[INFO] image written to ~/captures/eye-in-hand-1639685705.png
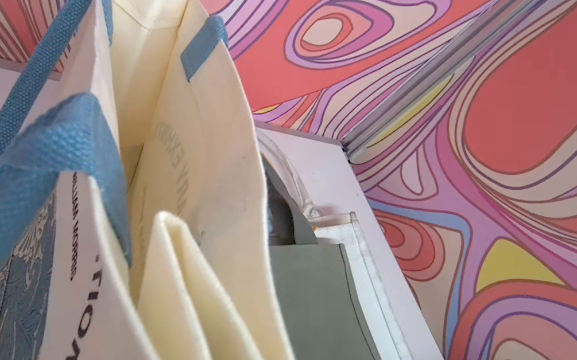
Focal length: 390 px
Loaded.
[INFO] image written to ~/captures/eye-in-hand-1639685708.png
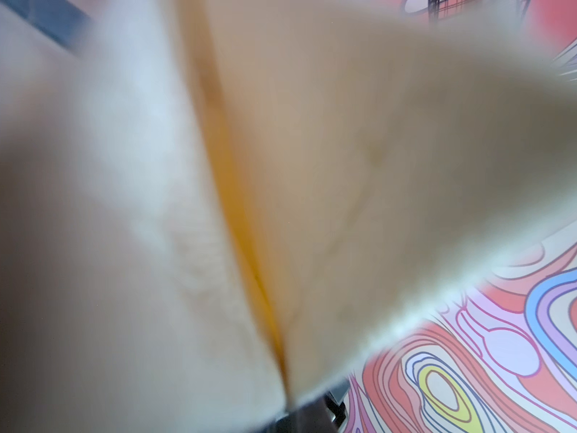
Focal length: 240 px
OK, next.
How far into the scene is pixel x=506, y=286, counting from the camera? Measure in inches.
23.1
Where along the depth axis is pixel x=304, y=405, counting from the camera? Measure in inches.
2.6
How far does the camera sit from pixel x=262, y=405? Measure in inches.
2.5
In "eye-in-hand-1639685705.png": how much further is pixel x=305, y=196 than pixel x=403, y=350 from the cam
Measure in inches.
3.4
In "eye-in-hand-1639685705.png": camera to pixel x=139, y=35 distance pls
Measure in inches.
7.3
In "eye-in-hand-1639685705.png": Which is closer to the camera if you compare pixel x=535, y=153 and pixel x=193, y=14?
pixel x=193, y=14
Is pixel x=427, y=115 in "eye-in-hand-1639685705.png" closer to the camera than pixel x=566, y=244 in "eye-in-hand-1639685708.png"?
no
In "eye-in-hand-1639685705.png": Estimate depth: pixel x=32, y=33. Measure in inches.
17.0
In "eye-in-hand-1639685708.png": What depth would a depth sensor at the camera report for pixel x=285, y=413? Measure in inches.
3.0
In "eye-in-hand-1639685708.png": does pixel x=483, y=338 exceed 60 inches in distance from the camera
no
